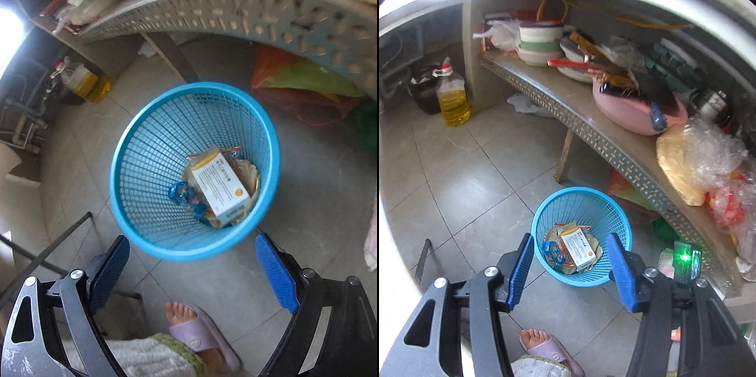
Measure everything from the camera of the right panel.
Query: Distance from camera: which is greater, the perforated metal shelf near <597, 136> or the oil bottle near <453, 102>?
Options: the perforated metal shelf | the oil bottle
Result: the oil bottle
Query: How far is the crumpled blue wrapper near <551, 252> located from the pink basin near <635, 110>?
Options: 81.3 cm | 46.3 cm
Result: 46.3 cm
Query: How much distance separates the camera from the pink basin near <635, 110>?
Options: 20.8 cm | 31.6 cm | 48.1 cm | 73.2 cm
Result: 31.6 cm
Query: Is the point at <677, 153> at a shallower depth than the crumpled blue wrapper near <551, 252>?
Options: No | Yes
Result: Yes
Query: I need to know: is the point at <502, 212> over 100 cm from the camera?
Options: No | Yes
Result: No
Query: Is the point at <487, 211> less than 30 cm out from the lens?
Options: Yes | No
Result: No
